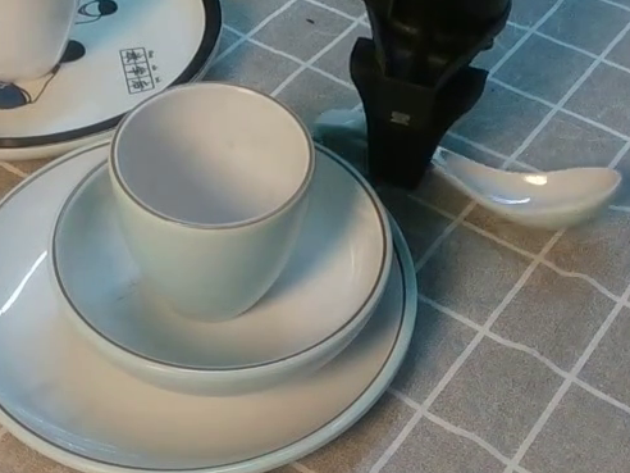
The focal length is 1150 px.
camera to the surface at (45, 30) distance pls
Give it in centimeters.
about 53.4 cm

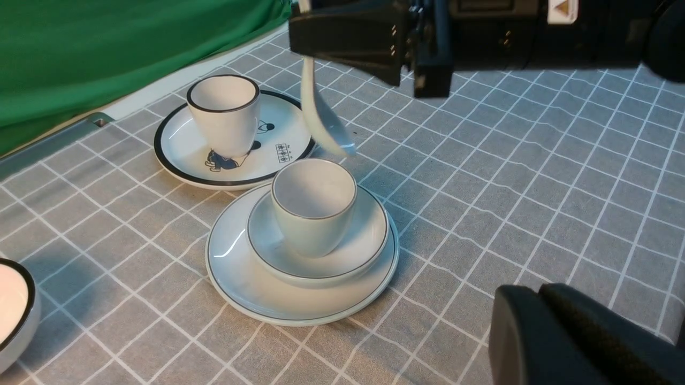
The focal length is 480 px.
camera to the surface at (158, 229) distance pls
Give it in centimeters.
about 49.3 cm

